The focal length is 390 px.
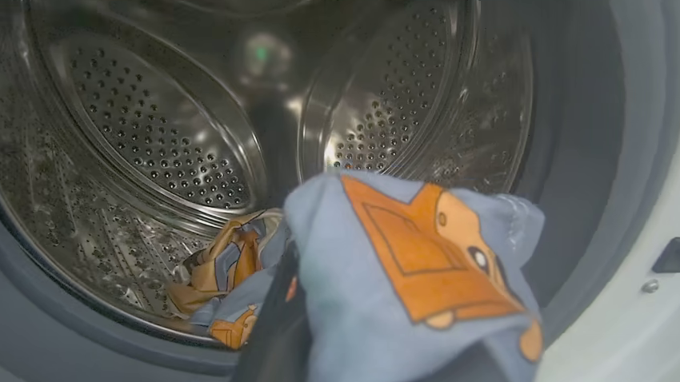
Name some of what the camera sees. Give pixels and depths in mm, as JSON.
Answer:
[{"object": "drum", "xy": [159, 137], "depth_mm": 508}]

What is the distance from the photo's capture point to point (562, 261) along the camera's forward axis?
0.214 meters

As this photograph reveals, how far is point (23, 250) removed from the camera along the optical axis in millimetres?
211

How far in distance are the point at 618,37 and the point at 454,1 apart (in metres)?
0.367

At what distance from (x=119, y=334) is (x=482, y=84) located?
0.445m

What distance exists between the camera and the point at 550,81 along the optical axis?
0.206m

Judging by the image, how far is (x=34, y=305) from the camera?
0.204 m

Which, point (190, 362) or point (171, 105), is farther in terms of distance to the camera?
point (171, 105)

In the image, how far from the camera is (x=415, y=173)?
55.8cm

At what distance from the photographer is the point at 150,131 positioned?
50.1 cm

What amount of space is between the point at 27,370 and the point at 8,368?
0.012 m

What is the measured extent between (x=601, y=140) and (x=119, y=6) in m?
0.453

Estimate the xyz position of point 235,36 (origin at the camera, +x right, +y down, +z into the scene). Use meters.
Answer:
(-0.119, -0.176, 0.436)

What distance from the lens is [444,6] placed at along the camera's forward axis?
0.465 m

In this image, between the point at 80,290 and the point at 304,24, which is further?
the point at 304,24

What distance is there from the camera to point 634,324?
0.786 feet

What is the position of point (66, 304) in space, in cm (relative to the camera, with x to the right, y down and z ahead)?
(-16.3, 6.8, 22.9)
